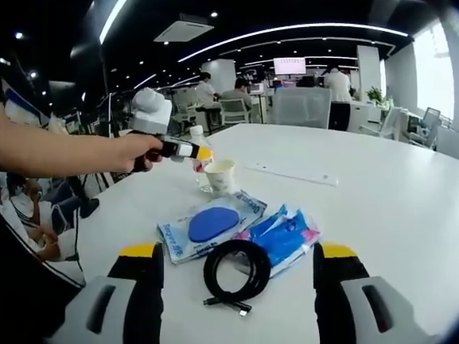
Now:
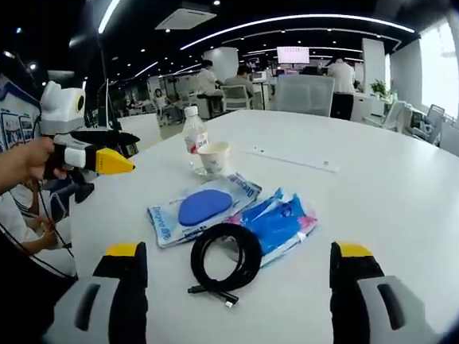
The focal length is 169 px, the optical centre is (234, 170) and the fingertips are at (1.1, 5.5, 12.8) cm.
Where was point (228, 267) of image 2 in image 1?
[240, 279]
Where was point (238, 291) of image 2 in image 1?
[250, 300]
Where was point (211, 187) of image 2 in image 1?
[219, 205]
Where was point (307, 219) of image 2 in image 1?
[310, 232]
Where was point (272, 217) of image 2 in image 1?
[278, 232]
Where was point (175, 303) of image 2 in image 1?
[190, 314]
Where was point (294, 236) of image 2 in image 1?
[299, 248]
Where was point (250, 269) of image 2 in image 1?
[260, 281]
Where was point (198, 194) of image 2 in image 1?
[206, 211]
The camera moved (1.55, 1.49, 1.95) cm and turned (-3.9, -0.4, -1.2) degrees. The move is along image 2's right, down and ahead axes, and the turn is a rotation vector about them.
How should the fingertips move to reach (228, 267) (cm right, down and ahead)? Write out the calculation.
Same point in image 1: (240, 279)
Lens distortion: noticeable, but triangulation still works here
Without the rotation = (240, 279) rotated by (3.9, 0.4, 1.2) degrees = (239, 264)
Shift in x = 239 − 228 = 11 px
Pixels from centre = 239 − 234 = 5 px
Depth = (focal length × move right − pixels from centre × move ahead) ÷ shift = (169 × 1.55 − 5 × 1.95) ÷ 11 = (261.95 − 9.75) ÷ 11 = 252.2 ÷ 11 = 22.9 cm
Right of the camera ≈ -0.9 cm
Down from the camera ≈ 14.9 cm
From the fingertips = (right, down, depth) − fingertips = (-0.9, 14.9, 22.9) − (1.1, 5.5, 12.8) = (-2.0, 9.4, 10.1) cm
Would the fingertips close on that exact spot? no
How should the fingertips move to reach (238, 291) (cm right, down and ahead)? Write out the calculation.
Same point in image 1: (250, 300)
Lens distortion: too large to triangulate
Depth by eye ≈ 18.6 cm
Right of the camera ≈ 0.5 cm
Down from the camera ≈ 16.4 cm
From the fingertips = (right, down, depth) − fingertips = (0.5, 16.4, 18.6) − (1.1, 5.5, 12.8) = (-0.6, 10.9, 5.8) cm
Would the fingertips close on that exact spot? no
